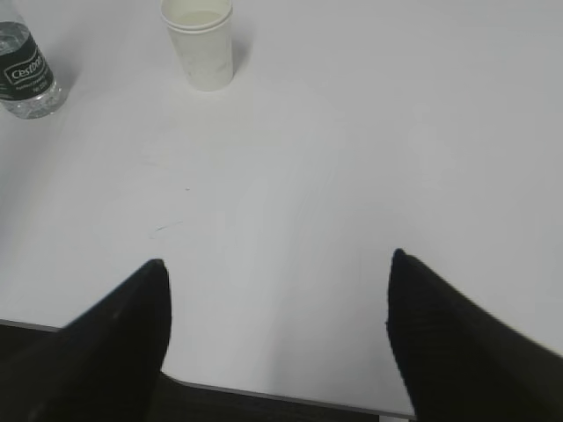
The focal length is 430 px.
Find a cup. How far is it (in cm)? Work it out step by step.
Position in the image: (201, 40)
Endpoints: (173, 45), (231, 45)
Apparent span = 231 − 173 = 58 px
Real span ≈ 5.9 cm
Depth = focal length × real span / apparent span = 430 × 5.9 / 58 = 43.7 cm
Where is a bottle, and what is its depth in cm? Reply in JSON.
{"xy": [26, 74], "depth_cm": 40.9}
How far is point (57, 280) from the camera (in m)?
0.36
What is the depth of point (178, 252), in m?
0.37
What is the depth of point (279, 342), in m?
0.33
